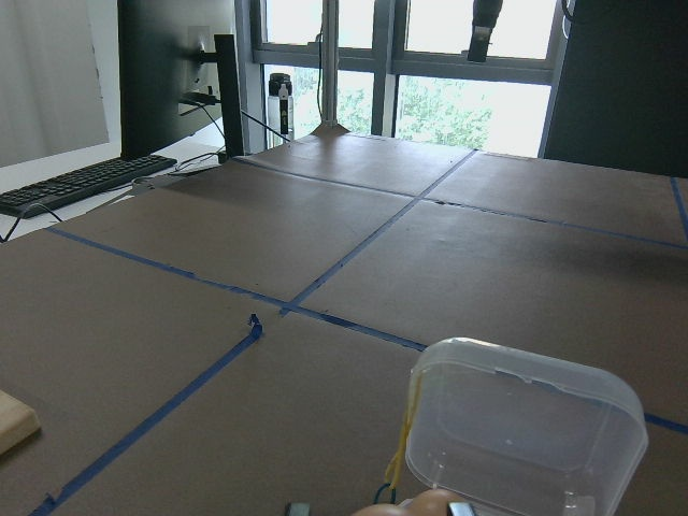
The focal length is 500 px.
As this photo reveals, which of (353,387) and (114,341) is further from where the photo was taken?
(114,341)

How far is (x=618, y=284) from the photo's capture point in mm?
589

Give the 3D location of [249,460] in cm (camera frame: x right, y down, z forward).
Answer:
(-6.5, 13.7, 34.2)

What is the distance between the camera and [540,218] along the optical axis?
30.69 inches

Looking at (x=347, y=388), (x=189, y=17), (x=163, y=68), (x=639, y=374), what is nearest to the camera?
(x=347, y=388)

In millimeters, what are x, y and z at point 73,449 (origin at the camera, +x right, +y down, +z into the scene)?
(-188, 131, 346)

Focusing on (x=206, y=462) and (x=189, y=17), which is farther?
(x=189, y=17)

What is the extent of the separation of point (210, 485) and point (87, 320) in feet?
0.821

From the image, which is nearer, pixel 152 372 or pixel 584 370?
pixel 584 370

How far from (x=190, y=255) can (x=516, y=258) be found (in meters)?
0.415

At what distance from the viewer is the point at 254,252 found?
0.642 metres

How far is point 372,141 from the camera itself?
1.213 metres

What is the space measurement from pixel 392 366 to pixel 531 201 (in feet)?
1.746

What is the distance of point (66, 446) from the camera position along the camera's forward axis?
348mm

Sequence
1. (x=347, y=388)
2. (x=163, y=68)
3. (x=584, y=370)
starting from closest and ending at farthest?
(x=584, y=370)
(x=347, y=388)
(x=163, y=68)

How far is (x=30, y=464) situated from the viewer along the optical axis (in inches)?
13.09

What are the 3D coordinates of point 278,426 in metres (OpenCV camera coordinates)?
(-0.049, 0.123, 0.372)

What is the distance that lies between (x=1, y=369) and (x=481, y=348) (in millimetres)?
404

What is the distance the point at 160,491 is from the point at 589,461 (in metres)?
0.253

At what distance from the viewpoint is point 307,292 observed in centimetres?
55.2

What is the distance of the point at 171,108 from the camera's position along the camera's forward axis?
96.7cm

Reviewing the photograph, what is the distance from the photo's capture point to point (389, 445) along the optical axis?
14.12 inches

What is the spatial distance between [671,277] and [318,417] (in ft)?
1.602
